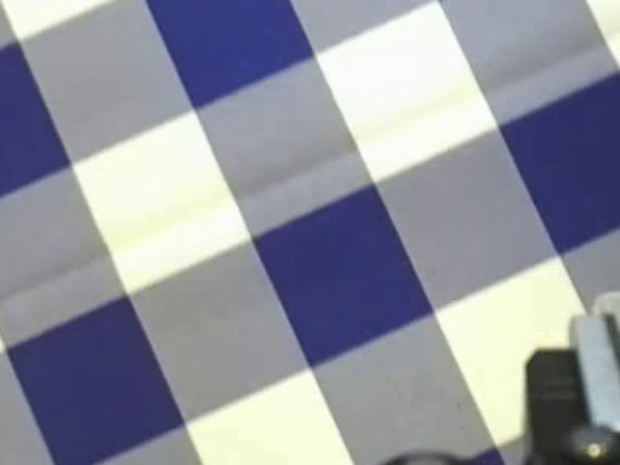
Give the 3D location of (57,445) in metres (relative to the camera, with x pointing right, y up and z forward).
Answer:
(-0.074, -0.064, 0.351)

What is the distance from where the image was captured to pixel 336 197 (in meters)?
0.342

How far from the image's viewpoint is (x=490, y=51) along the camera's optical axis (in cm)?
33.8

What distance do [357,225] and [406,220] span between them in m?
0.015

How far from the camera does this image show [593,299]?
32.4cm

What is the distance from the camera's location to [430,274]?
0.334 metres

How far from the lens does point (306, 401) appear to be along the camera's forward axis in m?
0.338

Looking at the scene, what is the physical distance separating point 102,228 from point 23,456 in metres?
0.072

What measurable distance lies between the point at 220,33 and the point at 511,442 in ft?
0.498

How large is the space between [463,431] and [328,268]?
6.3 cm

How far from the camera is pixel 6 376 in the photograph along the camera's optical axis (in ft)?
1.169

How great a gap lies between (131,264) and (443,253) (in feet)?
0.310

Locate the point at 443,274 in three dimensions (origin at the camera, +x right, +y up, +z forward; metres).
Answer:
(0.040, -0.013, 0.333)

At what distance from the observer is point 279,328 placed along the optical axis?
341 mm

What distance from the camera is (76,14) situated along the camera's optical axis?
1.195 ft

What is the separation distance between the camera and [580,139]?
1.082 ft

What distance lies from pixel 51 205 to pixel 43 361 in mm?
47

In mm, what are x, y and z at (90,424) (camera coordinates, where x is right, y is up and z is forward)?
(-64, -58, 350)
